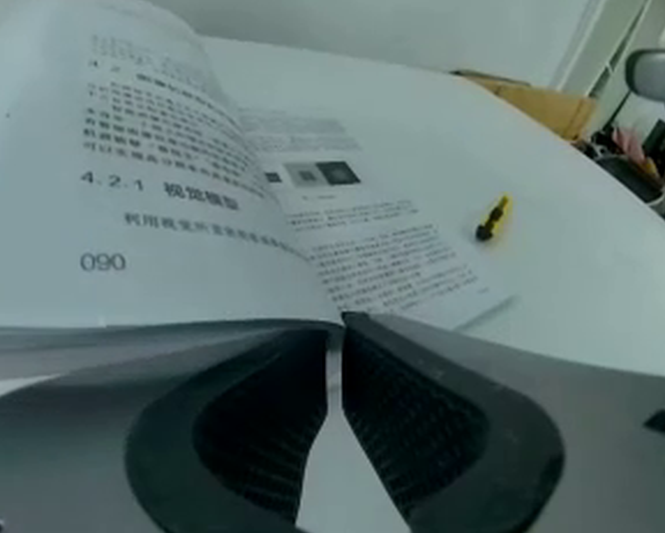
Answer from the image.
With the surface at (435, 280) set to zero depth, the surface at (222, 74) sits at 10 cm.
Of the surface at (629, 14) and the surface at (506, 1), the one farther from the camera is the surface at (629, 14).
The surface at (414, 137) has a depth from the camera of 36 cm.
The camera is separated from the surface at (375, 104) by 39 cm.
Relative to the camera, the surface at (497, 155) sits at a depth of 40 cm.
The estimated distance from the surface at (506, 1) to the surface at (222, 74) is 101 cm.
